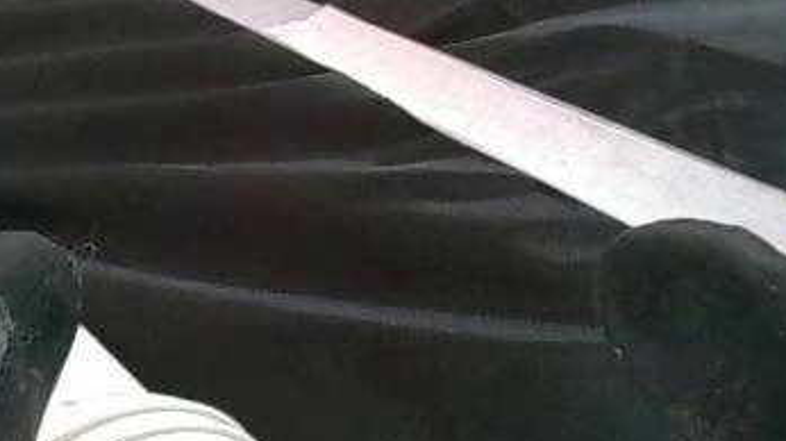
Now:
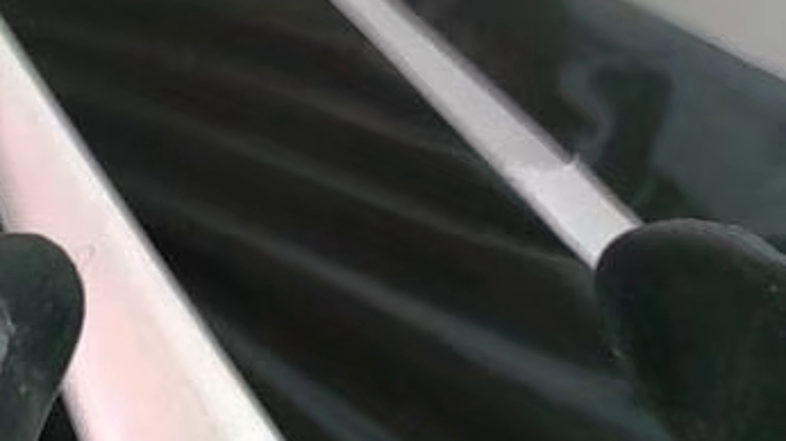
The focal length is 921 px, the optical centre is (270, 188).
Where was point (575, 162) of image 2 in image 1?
[327, 5]
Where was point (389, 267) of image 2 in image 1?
[157, 138]
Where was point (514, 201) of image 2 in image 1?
[272, 52]
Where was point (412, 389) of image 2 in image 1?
[174, 218]
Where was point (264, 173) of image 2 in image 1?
[50, 113]
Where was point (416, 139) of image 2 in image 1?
[187, 39]
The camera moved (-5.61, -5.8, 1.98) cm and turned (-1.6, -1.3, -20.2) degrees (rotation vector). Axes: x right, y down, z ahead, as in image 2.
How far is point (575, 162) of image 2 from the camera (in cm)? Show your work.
In image 1: (327, 5)
Lens distortion: small
Corrected for the turn = (327, 5) rotated by (1.6, 1.3, 20.2) degrees = (413, 13)
Disparity in x = 413 - 575 = -162 px
Pixels from centre = 413 - 270 = 143 px
Depth = (focal length * move right - pixels from centre * move ahead) / disparity = (921 * (-5.61) - 143 * 1.98) / (-162) = (-5166.81 - 283.14) / (-162) = -5449.95 / (-162) = 33.6 cm
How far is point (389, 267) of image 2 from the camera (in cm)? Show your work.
In image 1: (157, 138)
Lens distortion: small
Corrected for the turn = (157, 138) rotated by (1.6, 1.3, 20.2) degrees = (206, 80)
Disparity in y = 80 - 267 = -187 px
Pixels from centre = 80 - 188 = -108 px
Depth = (focal length * move down - pixels from centre * move ahead) / disparity = (921 * (-5.8) - (-108) * 1.98) / (-187) = (-5341.8 - (-213.84)) / (-187) = -5127.96 / (-187) = 27.4 cm
